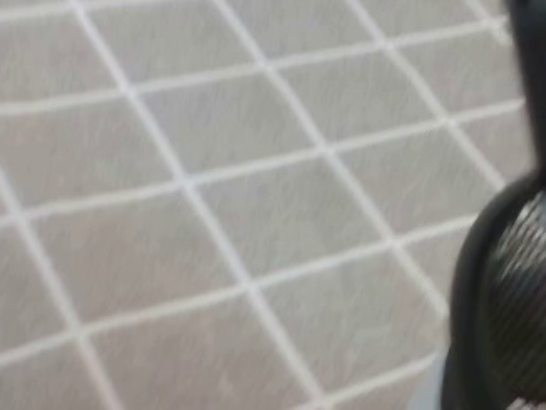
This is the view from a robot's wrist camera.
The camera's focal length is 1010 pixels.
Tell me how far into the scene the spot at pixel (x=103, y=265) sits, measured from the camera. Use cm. 26.9 cm.
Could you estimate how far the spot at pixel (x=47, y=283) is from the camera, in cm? 26.1 cm.
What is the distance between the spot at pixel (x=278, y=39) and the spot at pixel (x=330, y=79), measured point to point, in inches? 0.9 in.
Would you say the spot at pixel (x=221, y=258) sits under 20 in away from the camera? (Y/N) Y.
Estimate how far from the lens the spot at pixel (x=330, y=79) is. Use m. 0.342 m.
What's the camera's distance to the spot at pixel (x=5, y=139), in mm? 293 mm.
